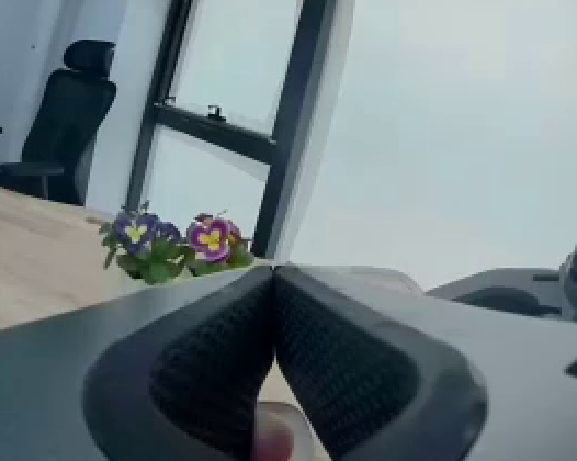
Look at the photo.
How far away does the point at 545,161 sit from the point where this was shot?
I'd estimate 85.7 centimetres.

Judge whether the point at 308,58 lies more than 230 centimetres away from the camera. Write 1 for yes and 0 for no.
0

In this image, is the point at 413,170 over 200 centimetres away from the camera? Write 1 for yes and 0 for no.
0

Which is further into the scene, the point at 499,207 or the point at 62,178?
Probably the point at 62,178.

